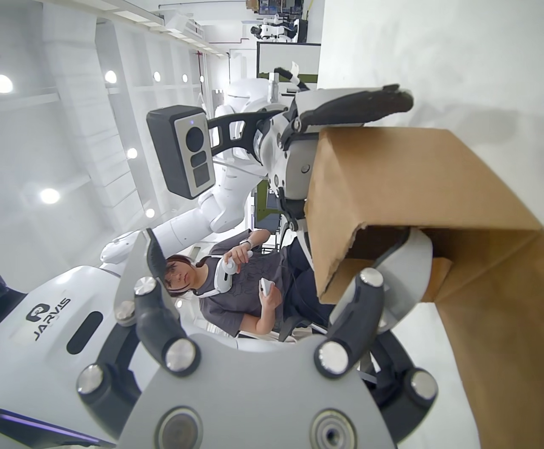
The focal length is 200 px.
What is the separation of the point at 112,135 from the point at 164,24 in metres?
2.91

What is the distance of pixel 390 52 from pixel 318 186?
0.540 feet

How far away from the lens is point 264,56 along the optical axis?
4.386 feet

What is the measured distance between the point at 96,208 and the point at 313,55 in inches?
205.79

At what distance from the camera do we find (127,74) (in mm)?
4345

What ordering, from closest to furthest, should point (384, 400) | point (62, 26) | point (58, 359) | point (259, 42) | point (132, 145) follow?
point (384, 400) → point (58, 359) → point (259, 42) → point (62, 26) → point (132, 145)

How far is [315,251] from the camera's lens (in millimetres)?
129

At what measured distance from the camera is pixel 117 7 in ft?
10.87

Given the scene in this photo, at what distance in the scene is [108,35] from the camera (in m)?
3.88

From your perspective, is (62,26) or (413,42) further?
(62,26)

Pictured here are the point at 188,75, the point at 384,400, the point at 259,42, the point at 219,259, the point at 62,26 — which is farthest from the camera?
the point at 188,75

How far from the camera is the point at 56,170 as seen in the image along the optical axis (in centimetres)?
357.9

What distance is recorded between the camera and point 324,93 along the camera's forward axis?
0.12 m

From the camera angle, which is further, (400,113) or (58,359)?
(58,359)

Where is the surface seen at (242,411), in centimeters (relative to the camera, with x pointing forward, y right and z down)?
(4.8, -0.6, 4.9)

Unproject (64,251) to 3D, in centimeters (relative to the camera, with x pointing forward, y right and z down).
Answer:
(371.3, -390.1, 68.2)

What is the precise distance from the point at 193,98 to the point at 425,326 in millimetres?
8012

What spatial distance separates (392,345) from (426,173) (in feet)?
0.25

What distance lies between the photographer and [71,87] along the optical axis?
355.6 centimetres

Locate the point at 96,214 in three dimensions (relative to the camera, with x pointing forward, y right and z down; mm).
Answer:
(4388, -3772, -45)

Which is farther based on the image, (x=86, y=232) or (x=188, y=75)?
(x=188, y=75)

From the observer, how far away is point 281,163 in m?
0.19

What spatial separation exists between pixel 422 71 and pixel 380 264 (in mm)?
155
